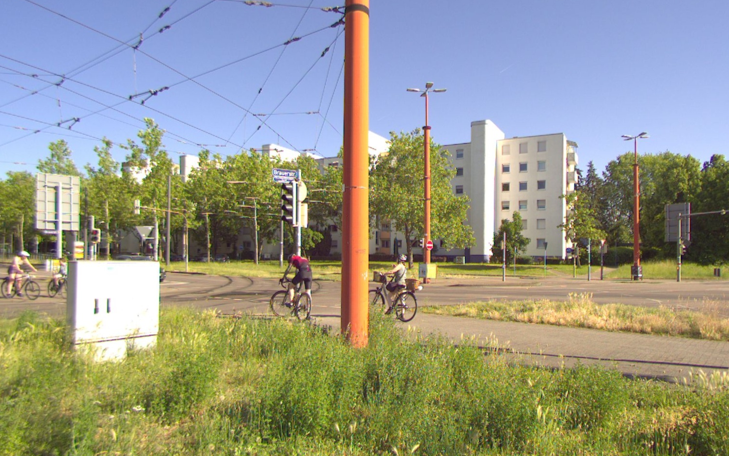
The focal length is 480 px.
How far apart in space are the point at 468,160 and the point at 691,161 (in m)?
35.2

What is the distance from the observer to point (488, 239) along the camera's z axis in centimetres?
6159

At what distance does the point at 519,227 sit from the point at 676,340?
65.2 metres

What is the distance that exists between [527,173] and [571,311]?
63.6m

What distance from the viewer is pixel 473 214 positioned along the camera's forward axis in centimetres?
7063

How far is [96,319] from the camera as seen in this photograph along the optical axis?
22.2ft

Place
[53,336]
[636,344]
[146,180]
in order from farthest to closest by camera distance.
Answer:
[146,180]
[636,344]
[53,336]

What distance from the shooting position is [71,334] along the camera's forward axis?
655cm

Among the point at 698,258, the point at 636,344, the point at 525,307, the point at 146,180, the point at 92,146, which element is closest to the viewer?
the point at 636,344

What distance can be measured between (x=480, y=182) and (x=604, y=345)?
211 ft

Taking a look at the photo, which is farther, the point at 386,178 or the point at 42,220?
the point at 386,178

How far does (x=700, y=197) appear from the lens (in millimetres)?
57099

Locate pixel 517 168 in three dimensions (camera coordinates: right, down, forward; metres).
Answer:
(23.31, -8.70, 72.02)

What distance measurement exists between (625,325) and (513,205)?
211 ft

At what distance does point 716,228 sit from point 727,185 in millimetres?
6497

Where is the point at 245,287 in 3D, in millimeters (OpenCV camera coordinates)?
(-6023, 2905, 24370)

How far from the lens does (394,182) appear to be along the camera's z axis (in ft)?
172

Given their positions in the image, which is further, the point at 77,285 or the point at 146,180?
the point at 146,180

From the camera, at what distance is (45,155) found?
56.6 meters

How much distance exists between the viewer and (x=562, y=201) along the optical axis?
7067 cm

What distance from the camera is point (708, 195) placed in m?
57.8

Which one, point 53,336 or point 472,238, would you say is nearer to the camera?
point 53,336

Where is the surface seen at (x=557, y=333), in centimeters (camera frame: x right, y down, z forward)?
(384, 201, 926)
